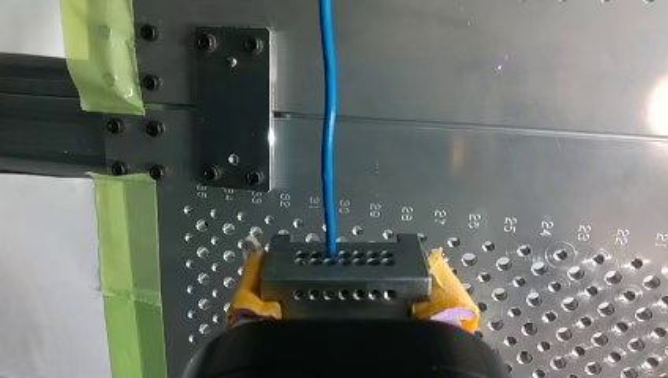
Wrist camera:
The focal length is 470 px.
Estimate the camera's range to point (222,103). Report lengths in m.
0.298
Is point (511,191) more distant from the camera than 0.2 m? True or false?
true
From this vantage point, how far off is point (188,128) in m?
0.312
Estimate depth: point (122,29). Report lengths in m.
0.303
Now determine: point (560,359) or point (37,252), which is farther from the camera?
point (37,252)
